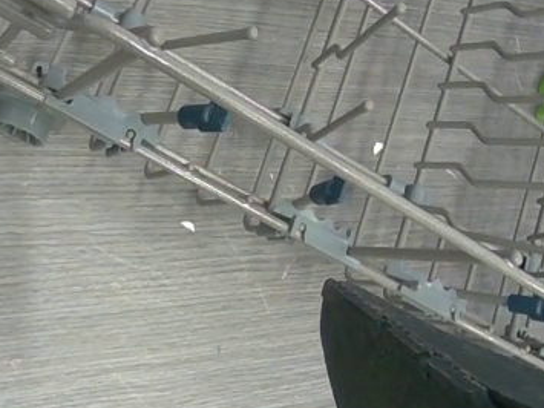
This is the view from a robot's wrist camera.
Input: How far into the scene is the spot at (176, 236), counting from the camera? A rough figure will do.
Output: approximately 14 inches
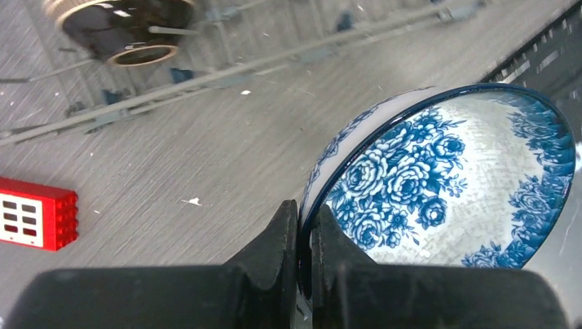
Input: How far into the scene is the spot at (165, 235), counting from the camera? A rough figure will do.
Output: approximately 17 inches
